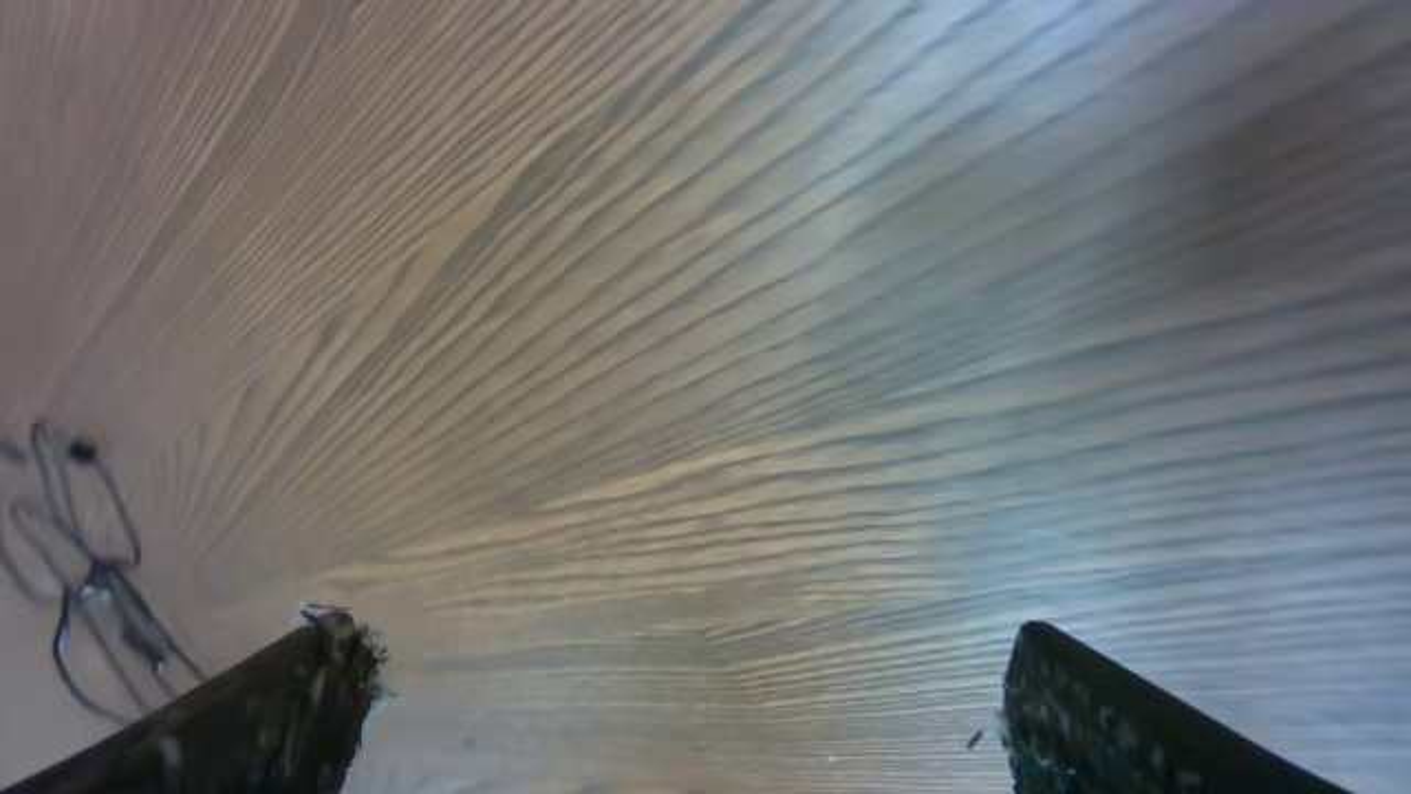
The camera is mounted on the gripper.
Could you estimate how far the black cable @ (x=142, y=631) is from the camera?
0.693 m
